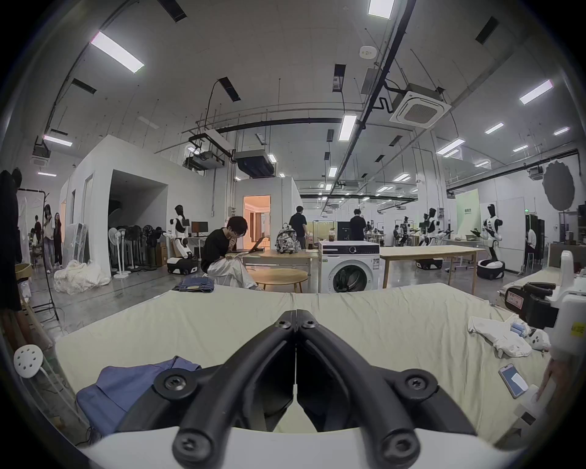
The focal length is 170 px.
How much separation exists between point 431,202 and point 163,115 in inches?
424.76

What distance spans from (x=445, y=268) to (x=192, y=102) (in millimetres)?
9174

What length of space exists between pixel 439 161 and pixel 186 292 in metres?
8.595

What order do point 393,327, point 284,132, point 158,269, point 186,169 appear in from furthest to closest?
point 284,132 → point 186,169 → point 158,269 → point 393,327

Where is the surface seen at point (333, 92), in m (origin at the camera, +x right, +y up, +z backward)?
(1.254, 4.477, -4.151)

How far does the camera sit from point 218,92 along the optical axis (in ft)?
12.939

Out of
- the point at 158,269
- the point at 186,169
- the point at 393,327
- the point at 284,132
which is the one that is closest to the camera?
the point at 393,327

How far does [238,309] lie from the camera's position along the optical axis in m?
0.823

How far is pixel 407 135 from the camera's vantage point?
5.865m

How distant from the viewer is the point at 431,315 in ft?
2.009

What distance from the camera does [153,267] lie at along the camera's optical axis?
356.4 cm

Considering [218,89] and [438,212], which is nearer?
[218,89]

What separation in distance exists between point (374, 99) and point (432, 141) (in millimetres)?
4996

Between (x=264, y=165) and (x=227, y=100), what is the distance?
2704 mm

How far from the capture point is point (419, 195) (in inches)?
228.36

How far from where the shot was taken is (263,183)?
22.352 feet

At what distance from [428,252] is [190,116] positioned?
25.595 feet

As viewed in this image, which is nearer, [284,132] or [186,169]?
[186,169]

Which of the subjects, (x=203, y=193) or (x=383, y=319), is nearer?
(x=383, y=319)

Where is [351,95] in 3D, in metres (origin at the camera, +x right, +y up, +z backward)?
(1.848, 4.480, -4.188)

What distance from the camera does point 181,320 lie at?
625mm

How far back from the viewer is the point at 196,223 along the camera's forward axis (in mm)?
5066

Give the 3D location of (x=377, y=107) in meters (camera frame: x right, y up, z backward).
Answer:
(1.842, 2.778, -2.845)
